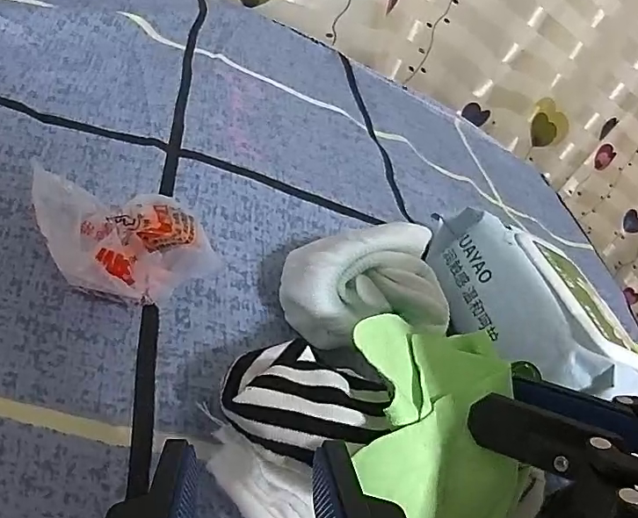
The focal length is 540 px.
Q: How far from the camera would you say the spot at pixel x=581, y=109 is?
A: 28.2 inches
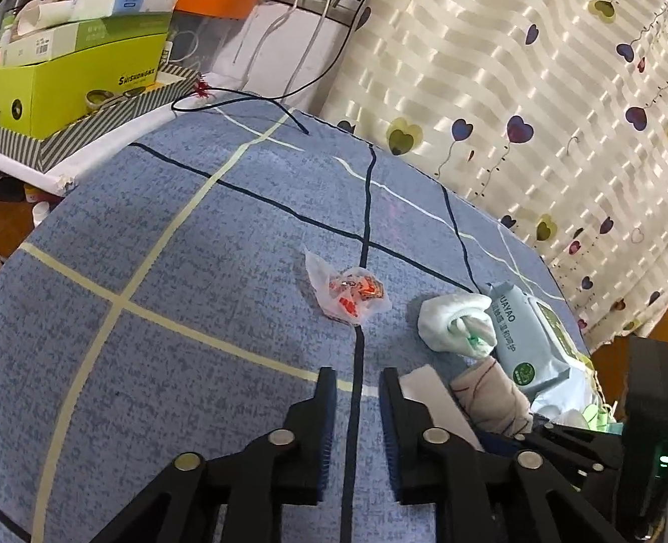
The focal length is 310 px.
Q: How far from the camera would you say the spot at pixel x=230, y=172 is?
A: 11.6 inches
